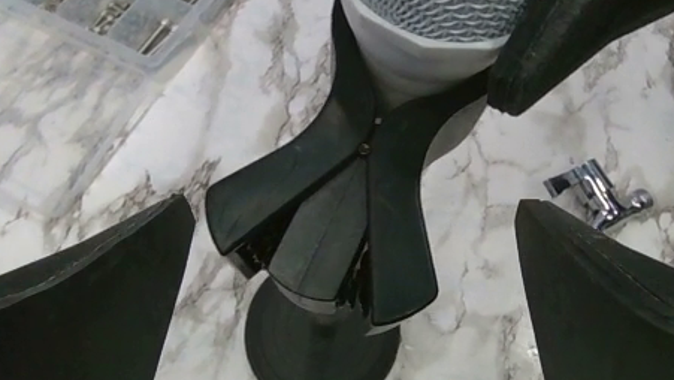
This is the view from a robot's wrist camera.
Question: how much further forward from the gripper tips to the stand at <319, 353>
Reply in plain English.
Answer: 6.5cm forward.

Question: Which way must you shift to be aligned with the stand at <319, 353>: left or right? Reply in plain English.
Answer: Going by the photo, left.

